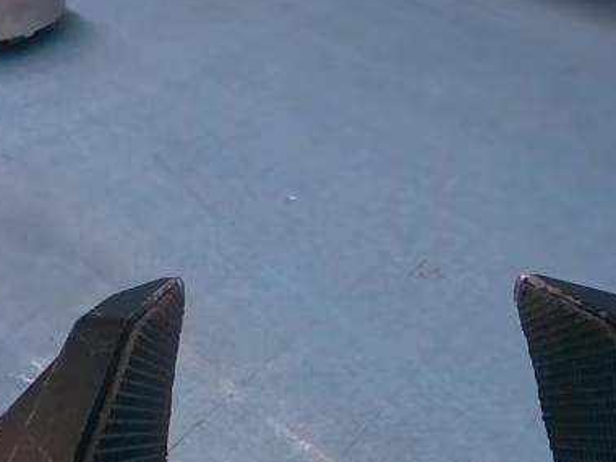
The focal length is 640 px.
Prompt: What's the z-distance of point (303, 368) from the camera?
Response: around 24.3 centimeters

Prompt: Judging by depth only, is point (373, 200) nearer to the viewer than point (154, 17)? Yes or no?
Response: yes

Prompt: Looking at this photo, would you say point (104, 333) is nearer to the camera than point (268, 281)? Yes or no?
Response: yes

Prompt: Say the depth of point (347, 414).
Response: around 22.9 centimeters

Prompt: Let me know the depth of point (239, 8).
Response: around 48.1 centimeters

